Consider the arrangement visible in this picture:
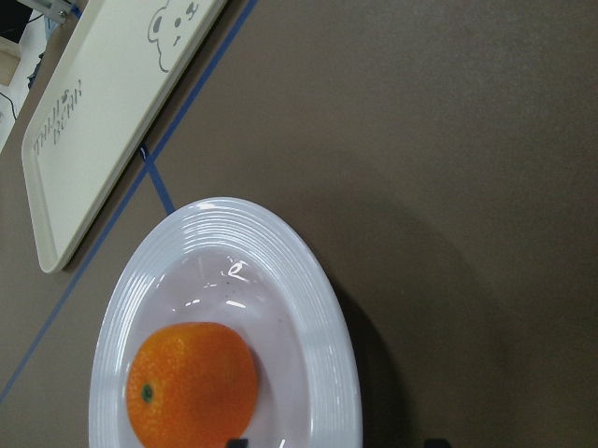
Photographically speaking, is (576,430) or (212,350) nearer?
(576,430)

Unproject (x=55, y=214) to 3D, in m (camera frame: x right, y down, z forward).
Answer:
(-0.278, -0.010, 0.491)

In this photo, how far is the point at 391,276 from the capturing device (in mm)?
209

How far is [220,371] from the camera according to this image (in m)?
0.213

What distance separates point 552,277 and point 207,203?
0.179 metres

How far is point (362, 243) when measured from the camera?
223 millimetres

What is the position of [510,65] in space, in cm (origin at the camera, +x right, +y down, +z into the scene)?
(9.3, -7.0, 19.1)

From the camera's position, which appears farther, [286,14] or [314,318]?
[286,14]

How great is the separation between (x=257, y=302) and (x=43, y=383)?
0.331 m

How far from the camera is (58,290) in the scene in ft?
1.492

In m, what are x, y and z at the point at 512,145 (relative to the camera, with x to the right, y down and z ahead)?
(0.091, -0.033, 0.184)

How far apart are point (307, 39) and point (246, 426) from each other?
0.763 feet

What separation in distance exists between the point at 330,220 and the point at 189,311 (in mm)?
109

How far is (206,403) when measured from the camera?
8.07 inches

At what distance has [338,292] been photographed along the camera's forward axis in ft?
0.744

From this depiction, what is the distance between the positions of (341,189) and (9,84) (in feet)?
4.275

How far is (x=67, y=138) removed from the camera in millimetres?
512

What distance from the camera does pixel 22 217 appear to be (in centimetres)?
56.9

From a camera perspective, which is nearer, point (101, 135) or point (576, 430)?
point (576, 430)

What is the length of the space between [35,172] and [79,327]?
0.864ft

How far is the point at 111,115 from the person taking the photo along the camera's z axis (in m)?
0.444

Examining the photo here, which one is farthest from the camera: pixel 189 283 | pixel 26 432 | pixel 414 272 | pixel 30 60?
pixel 30 60

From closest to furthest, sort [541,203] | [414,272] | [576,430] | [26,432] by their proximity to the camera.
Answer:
[576,430]
[541,203]
[414,272]
[26,432]
